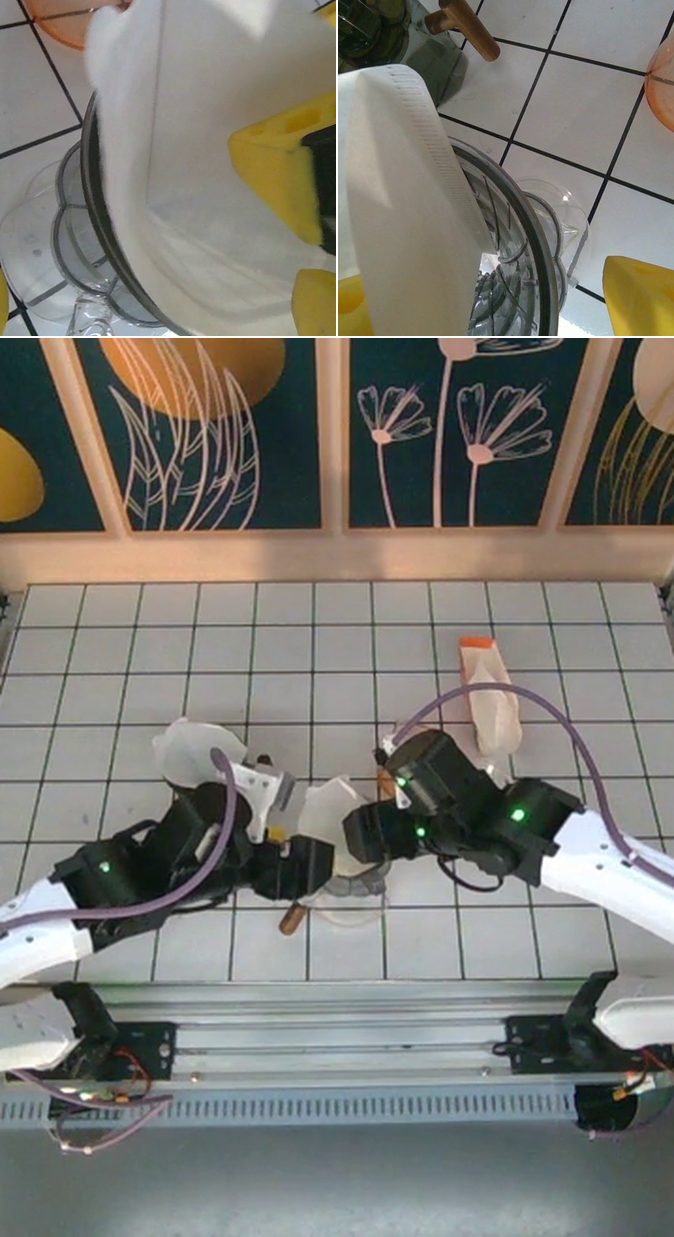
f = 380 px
1. Gripper aimed at the dripper at pixel (90, 194), within 1cm? (Y/N)
N.
2. For the next grasp on the coffee filter at pixel (204, 107), shift left or shift right? Reply in plain English.
The side of the gripper that the coffee filter at pixel (204, 107) is on is the right.
3. vertical distance from gripper axis to the coffee filter at pixel (204, 107) (end-effector frame)? Reply in plain English.
The TCP, moving up or down in the tool frame to center on the coffee filter at pixel (204, 107), needs to go 3.1cm up.
